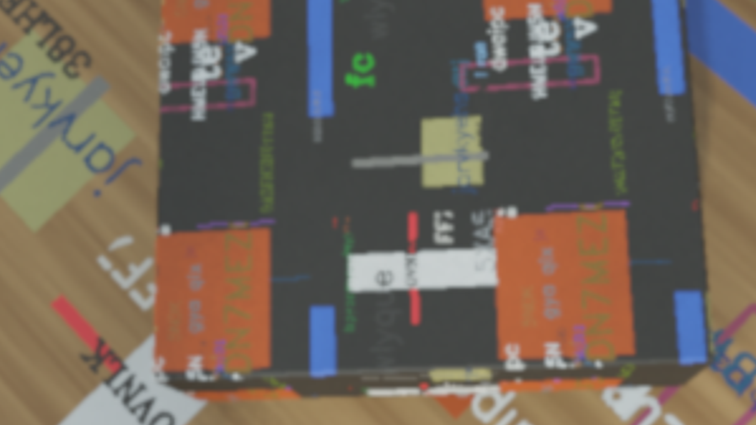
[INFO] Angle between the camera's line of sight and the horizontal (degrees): 72 degrees
